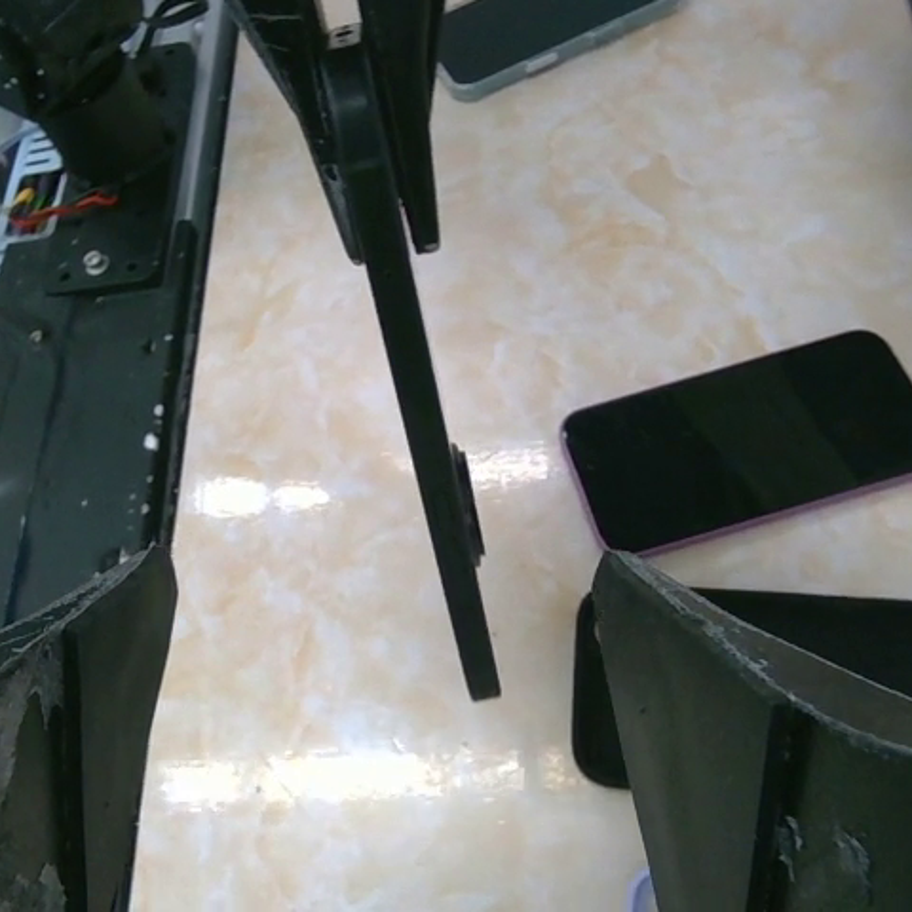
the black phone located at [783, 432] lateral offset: 162 mm to the right
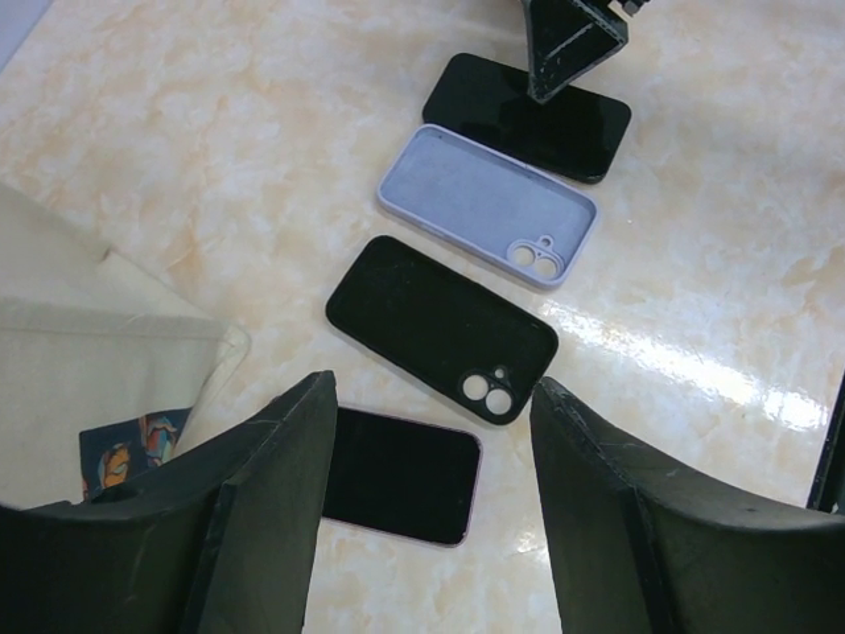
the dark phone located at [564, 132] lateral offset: 101 mm to the right
